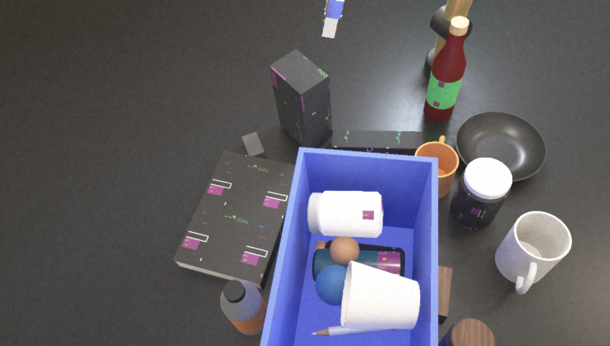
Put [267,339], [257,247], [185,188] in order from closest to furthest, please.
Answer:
1. [267,339]
2. [257,247]
3. [185,188]

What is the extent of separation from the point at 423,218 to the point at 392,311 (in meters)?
0.190

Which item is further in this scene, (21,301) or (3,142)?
(3,142)

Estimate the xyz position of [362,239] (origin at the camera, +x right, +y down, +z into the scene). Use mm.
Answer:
(103, 120, 812)

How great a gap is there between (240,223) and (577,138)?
68.3cm

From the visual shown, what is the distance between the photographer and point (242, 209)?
0.832m

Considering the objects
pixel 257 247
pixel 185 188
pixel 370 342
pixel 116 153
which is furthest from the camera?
pixel 116 153

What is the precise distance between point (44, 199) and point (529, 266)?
913mm

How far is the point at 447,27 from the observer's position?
2.947ft

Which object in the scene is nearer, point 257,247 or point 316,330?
point 316,330

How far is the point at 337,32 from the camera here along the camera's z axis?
1.120 m

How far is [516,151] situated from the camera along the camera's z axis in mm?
884

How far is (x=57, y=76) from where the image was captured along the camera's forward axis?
44.07 inches

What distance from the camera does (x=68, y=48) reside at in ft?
3.847

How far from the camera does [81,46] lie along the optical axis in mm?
1173

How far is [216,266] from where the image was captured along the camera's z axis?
776 mm

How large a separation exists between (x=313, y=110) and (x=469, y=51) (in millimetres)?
449

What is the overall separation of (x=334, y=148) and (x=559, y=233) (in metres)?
0.415

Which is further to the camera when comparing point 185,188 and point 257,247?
point 185,188

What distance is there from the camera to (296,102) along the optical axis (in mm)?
824

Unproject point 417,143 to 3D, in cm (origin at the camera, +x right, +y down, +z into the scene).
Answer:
(22.0, -5.8, 87.6)

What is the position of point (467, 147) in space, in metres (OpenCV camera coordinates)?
(0.324, -0.051, 0.893)

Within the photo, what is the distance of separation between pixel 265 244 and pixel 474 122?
1.595 ft
